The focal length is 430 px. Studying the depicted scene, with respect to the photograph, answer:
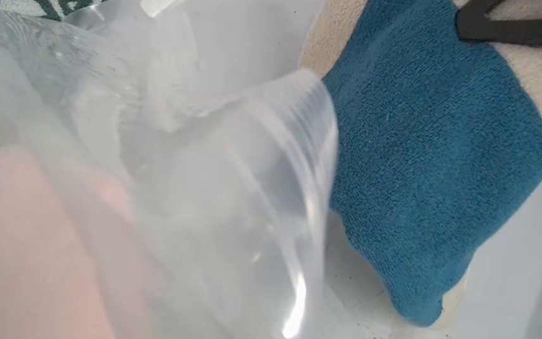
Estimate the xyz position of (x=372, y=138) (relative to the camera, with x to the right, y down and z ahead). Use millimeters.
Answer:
(65, -19, 274)

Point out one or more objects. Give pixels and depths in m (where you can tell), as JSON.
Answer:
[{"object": "vacuum bag", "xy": [228, 217]}, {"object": "blue-and-cream folded towel", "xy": [424, 144], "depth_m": 0.258}]

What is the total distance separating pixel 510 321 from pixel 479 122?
0.769 feet

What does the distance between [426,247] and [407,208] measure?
0.03 meters

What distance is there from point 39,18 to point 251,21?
20.1 centimetres

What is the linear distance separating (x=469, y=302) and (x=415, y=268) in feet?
0.47

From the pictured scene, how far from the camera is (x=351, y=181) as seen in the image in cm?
28.2

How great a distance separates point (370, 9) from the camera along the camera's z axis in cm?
28.9

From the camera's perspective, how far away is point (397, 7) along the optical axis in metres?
0.28

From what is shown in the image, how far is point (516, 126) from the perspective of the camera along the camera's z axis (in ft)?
0.80

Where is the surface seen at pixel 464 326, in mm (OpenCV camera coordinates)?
(166, 126, 370)

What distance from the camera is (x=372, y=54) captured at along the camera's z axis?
11.13 inches

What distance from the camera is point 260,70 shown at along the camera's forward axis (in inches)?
16.10

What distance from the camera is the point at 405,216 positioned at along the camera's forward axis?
0.880 ft

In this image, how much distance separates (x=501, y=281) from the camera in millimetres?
414
